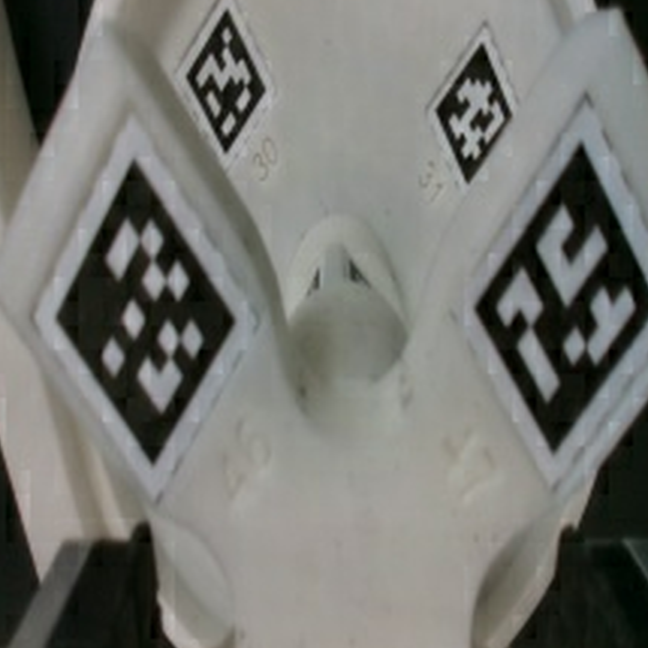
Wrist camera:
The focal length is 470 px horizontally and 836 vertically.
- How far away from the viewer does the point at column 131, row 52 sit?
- 0.069 meters
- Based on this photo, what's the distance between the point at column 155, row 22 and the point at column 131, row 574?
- 0.128 meters
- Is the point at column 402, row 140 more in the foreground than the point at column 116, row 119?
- No
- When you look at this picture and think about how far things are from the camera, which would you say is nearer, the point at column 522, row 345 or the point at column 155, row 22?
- The point at column 522, row 345
